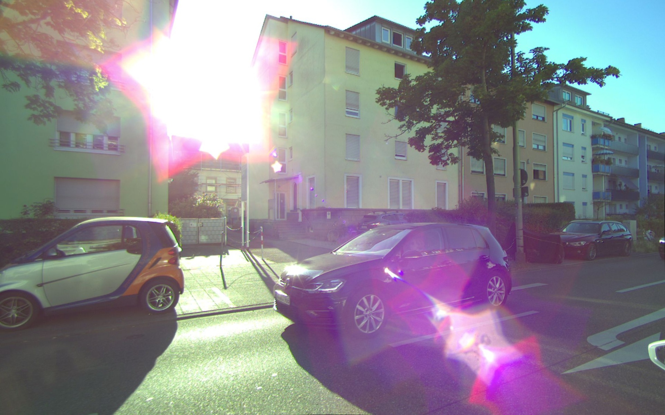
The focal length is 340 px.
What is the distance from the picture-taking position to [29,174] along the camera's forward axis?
13.6 meters

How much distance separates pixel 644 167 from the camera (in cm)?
4535

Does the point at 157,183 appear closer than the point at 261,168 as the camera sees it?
Yes

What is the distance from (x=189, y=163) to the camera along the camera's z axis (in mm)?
47288

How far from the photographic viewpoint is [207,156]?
49.9m

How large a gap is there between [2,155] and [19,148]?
1.92 ft

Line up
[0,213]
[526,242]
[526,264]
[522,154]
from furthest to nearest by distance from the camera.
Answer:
[522,154] → [0,213] → [526,242] → [526,264]

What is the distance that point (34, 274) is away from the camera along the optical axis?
4928 millimetres

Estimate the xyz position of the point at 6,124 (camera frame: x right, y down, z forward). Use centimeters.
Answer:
(-1278, -321, 1328)

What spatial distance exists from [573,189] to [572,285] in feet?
114

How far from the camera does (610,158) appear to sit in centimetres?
4300

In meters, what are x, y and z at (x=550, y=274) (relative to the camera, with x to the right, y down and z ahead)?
(5.66, 1.64, 8.96)

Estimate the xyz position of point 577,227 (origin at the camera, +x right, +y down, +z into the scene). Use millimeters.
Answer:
(10496, 722, 14764)

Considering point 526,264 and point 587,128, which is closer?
point 526,264

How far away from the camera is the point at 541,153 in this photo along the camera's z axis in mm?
32880

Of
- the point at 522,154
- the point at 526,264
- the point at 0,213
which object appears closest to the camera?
the point at 526,264

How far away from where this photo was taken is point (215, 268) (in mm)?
10130

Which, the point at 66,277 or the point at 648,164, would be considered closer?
the point at 66,277

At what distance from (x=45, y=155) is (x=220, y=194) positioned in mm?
35338

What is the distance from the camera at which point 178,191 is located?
3826 centimetres

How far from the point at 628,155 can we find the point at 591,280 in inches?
1921

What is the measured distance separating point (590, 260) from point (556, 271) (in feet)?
12.1

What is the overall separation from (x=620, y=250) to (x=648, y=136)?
47.7 meters
